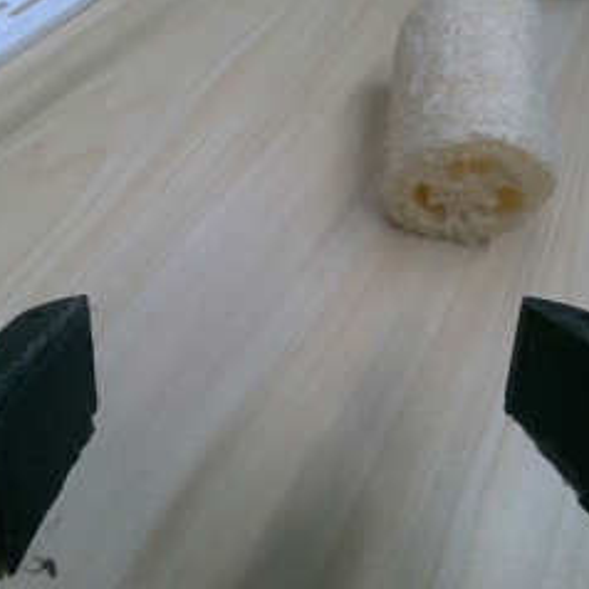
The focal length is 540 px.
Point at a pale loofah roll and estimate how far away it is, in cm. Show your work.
Pixel: (468, 137)
Edge pixels: (389, 118), (548, 118)
Size in the image = 548 - 389 = 159 px
Actual size ~ 4.3 cm
Depth = focal length * actual size / size in the image = 540 * 4.3 / 159 = 14.6 cm
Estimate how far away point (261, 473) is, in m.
0.137
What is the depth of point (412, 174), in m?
0.153
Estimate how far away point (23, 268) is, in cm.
16.7
